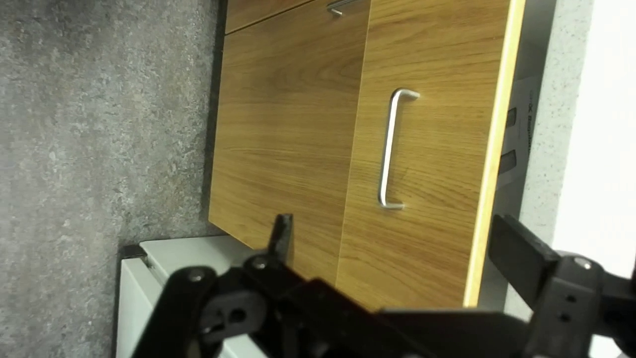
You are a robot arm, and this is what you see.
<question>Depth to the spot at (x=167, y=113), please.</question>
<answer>about 88 cm</answer>
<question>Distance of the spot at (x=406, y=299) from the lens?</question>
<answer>about 33 cm</answer>
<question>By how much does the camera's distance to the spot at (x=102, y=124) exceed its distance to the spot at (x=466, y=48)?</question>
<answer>about 52 cm</answer>
